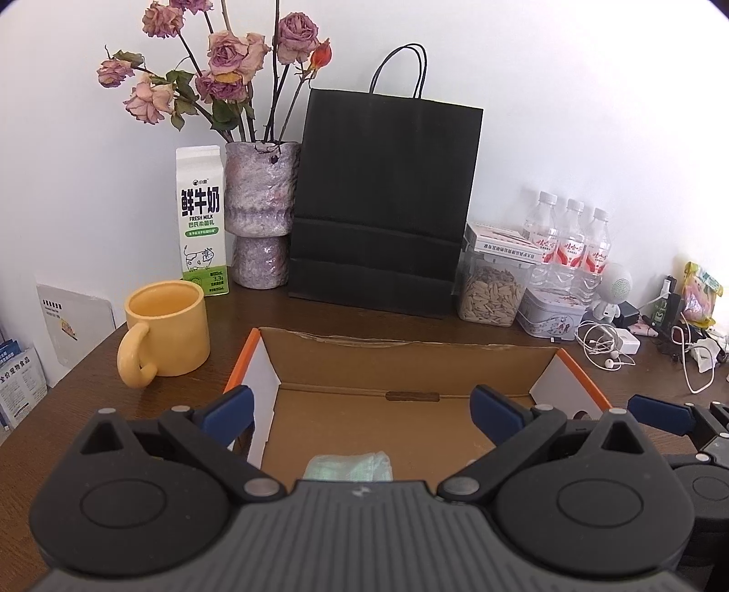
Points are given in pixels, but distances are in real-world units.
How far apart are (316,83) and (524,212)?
436 mm

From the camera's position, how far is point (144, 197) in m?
0.61

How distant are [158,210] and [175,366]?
46.2cm

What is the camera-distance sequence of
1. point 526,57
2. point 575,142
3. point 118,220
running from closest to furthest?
point 526,57
point 575,142
point 118,220

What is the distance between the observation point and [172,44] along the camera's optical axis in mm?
456

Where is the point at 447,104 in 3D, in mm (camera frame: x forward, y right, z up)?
(404, 118, 277)

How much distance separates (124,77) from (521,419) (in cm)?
65.0

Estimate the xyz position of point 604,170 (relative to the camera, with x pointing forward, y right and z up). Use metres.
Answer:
(0.499, 0.468, 0.259)

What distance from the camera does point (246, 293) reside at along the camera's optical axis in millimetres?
533

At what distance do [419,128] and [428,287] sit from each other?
23.8 centimetres

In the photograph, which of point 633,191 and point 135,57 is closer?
point 135,57

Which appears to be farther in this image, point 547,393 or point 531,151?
point 531,151

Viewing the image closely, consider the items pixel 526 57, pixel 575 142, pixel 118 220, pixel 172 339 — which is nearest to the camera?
pixel 172 339

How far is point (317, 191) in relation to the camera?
477 mm

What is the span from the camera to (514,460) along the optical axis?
2.65 inches

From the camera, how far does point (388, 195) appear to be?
469 millimetres

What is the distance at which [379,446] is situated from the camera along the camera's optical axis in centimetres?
28.6

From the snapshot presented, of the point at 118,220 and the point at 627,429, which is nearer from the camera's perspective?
the point at 627,429

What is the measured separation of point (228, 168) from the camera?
46.1 centimetres

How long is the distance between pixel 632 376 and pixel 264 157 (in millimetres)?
669

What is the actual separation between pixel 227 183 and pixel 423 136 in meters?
0.30

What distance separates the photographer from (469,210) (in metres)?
0.57

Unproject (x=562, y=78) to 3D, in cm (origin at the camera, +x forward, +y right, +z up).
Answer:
(43.8, 36.6, 41.3)
